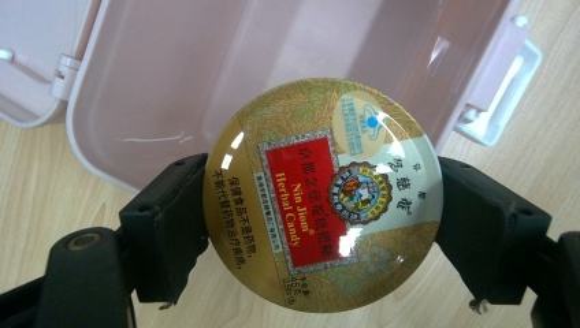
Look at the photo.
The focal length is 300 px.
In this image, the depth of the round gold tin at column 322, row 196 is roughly 84 millimetres.
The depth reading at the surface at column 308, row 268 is 87 millimetres.
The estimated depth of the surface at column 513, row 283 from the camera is 69 millimetres.
